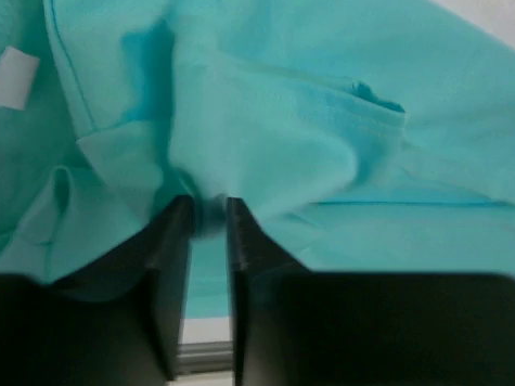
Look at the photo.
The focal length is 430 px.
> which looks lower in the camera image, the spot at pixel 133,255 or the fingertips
the spot at pixel 133,255
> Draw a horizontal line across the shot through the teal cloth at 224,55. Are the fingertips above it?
no
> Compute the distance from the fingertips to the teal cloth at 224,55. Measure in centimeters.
8.2
